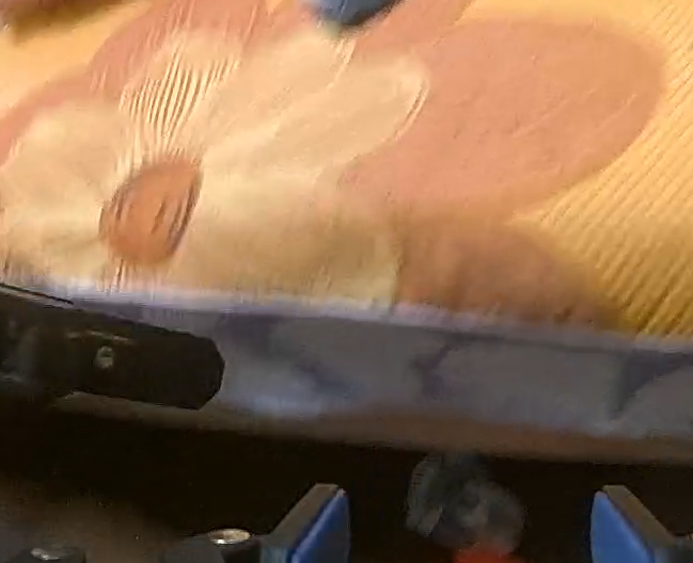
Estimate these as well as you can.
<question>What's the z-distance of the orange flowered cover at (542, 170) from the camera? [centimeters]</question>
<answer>35.7 cm.</answer>
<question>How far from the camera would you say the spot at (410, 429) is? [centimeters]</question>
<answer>51.0 cm.</answer>
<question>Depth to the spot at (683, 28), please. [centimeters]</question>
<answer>37.2 cm.</answer>
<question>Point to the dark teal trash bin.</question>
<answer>The camera can't see the dark teal trash bin from here.</answer>
